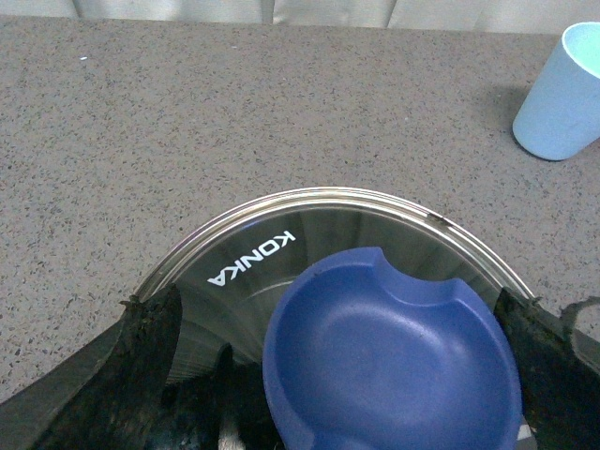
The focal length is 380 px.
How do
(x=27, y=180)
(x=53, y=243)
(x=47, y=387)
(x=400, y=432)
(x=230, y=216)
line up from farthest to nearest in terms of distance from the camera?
1. (x=27, y=180)
2. (x=53, y=243)
3. (x=230, y=216)
4. (x=400, y=432)
5. (x=47, y=387)

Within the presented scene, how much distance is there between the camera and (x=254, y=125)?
30.4 centimetres

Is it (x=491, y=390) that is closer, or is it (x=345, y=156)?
(x=491, y=390)

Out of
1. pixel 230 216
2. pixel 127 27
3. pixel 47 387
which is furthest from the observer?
pixel 127 27

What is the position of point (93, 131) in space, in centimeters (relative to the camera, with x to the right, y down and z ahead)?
(-15.9, -7.7, 28.7)

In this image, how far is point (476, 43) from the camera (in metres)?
0.393

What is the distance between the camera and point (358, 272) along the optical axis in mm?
94

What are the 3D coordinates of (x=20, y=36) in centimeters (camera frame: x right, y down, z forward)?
(-25.5, -17.8, 33.9)

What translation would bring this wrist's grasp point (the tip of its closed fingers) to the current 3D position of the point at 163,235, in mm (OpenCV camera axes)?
(-99, -15, 142)

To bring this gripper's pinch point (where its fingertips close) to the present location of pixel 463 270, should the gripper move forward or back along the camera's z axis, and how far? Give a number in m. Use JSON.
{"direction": "forward", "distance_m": 0.041}

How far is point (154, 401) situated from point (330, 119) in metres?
0.272

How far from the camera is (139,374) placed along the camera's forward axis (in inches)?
3.05

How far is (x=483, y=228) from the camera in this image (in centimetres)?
27.0

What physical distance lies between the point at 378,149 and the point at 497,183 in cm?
9.7

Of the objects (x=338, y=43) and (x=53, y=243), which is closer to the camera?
(x=53, y=243)

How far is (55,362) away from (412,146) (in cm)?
28.4

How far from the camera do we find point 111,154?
0.277 meters

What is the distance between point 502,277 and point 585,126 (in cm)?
21.4

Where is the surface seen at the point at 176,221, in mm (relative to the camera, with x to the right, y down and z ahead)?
(-82, -6, 251)

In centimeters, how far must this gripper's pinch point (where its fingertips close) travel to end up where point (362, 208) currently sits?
5.8

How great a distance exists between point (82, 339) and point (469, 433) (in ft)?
0.656

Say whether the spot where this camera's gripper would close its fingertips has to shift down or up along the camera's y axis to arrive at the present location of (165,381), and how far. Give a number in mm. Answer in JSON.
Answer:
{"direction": "down", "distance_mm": 18}

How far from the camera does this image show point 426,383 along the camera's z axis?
8.8cm

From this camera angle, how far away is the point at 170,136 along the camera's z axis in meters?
0.290

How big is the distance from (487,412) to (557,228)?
0.249 m

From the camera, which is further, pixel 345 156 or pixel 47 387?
pixel 345 156

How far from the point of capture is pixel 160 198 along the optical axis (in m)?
0.260
